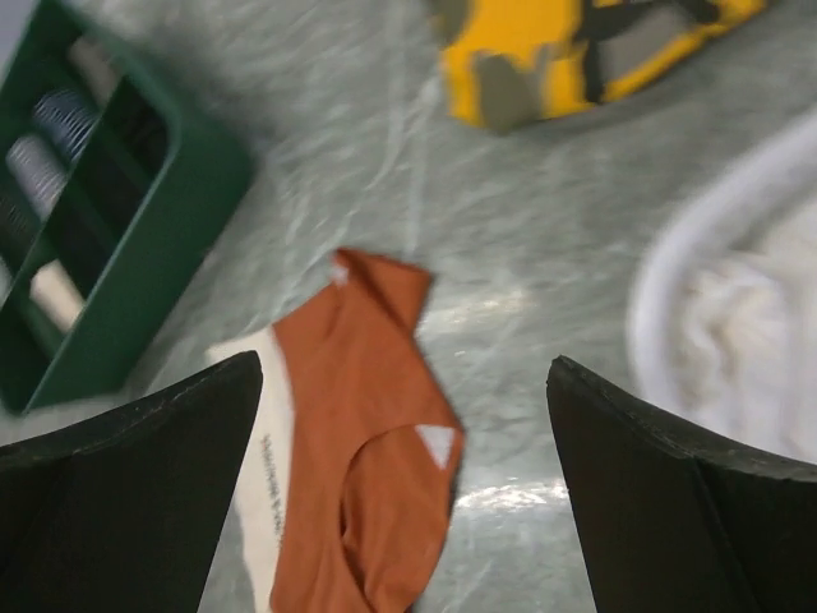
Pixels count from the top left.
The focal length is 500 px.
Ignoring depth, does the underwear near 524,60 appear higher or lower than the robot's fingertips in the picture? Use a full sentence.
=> In the picture, the underwear near 524,60 appears higher than the robot's fingertips.
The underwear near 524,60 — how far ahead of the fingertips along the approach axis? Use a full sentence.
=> The remaining forward travel before the fingers are even with the underwear near 524,60 is 19.6 cm.
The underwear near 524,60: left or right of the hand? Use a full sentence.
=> Relative to the end effector, the underwear near 524,60 falls on the right.
